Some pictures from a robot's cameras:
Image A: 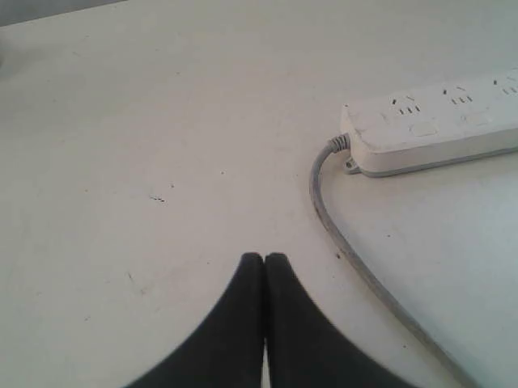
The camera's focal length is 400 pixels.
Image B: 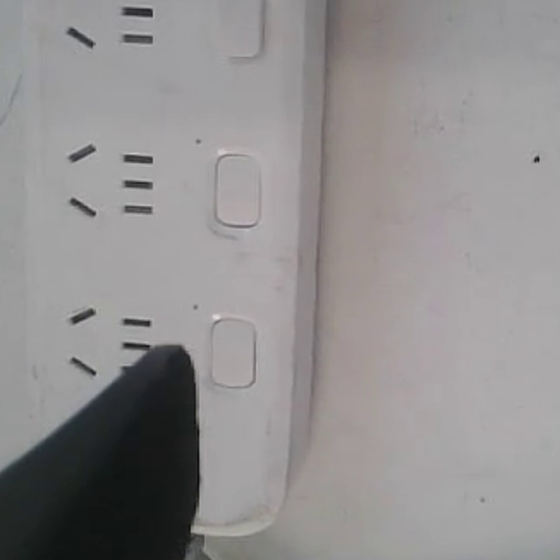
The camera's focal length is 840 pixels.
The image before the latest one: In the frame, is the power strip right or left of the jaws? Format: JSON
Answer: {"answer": "right"}
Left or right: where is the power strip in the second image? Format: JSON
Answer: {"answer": "left"}
